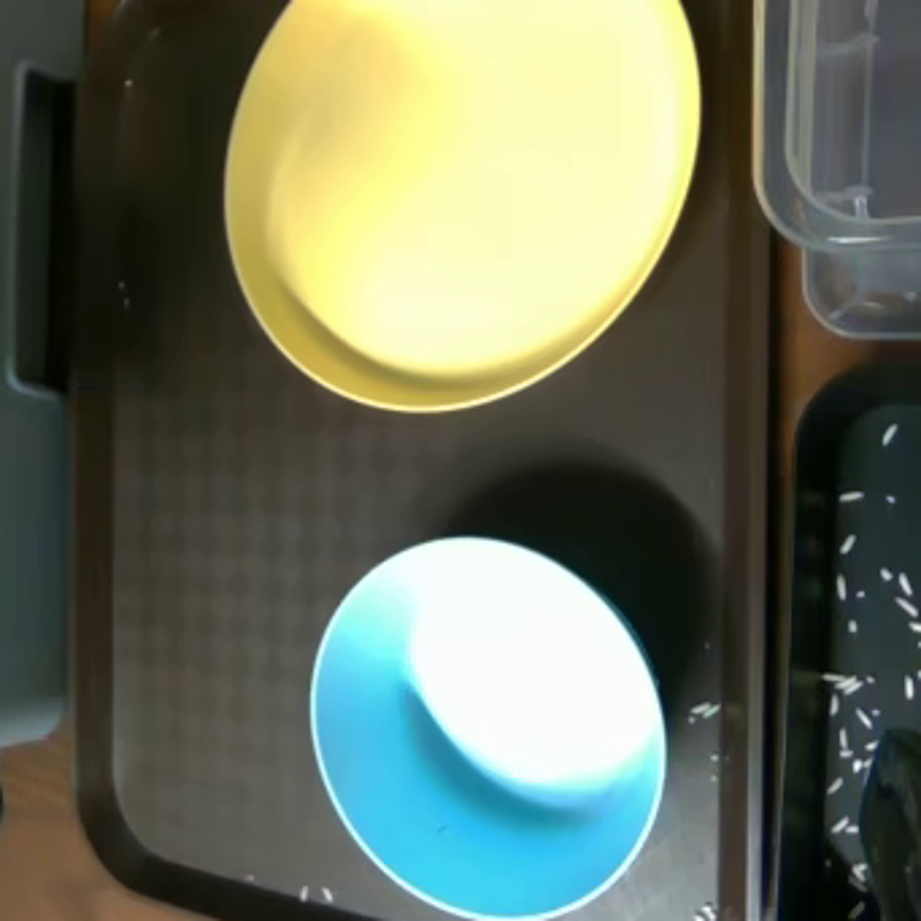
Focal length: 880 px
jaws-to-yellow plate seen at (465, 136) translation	Right by 16 millimeters, up by 53 millimeters and forward by 278 millimeters.
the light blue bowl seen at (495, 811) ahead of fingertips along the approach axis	165 millimeters.
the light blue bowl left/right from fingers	Right by 27 millimeters.
